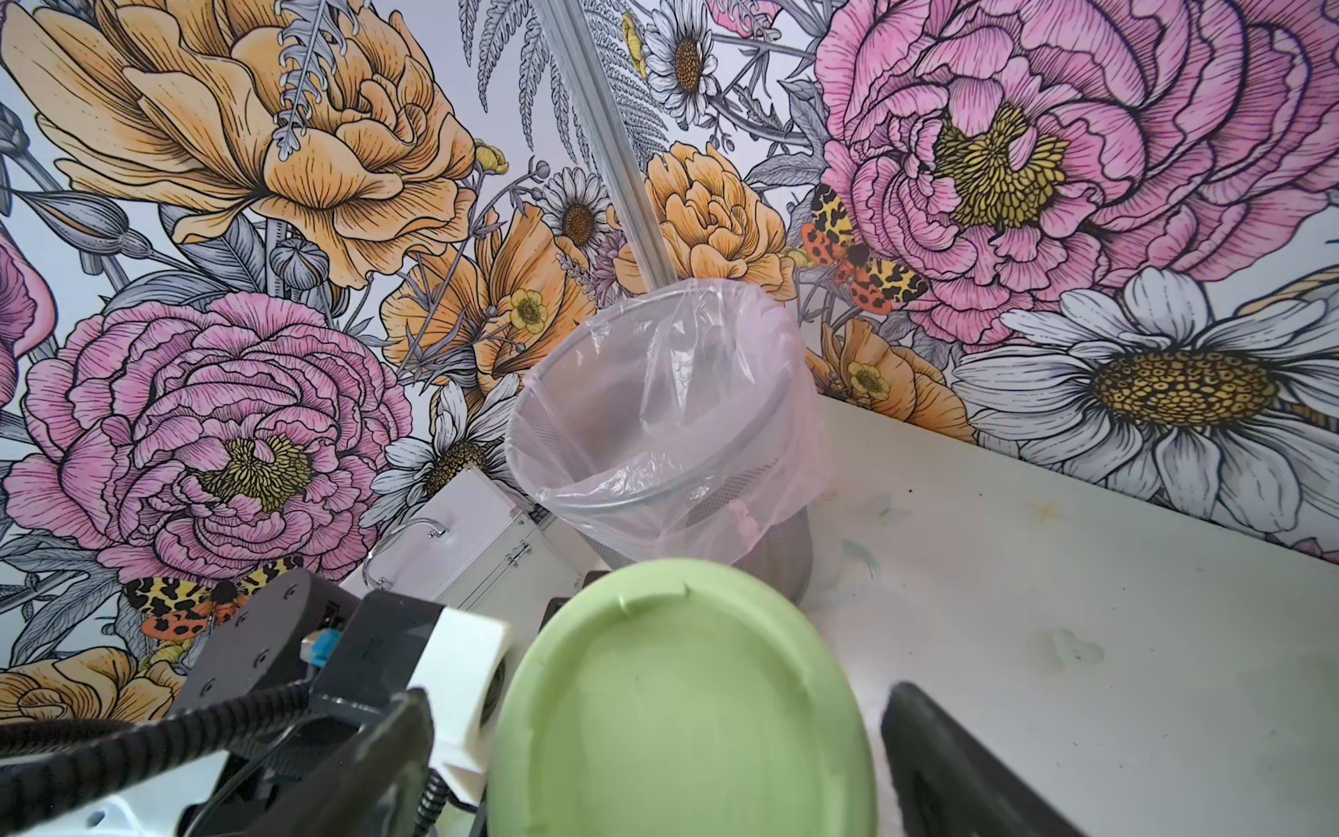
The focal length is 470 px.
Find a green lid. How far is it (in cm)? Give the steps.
Location: (681, 722)
Edges: (506, 698), (853, 698)
Size in pixels = 853 - 506 = 347 px
True size ~ 7.7 cm
Distance = focal length * true size / size in pixels = 470 * 7.7 / 347 = 10.4 cm
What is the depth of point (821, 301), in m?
0.605
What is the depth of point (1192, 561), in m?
0.414
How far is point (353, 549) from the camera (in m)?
0.623
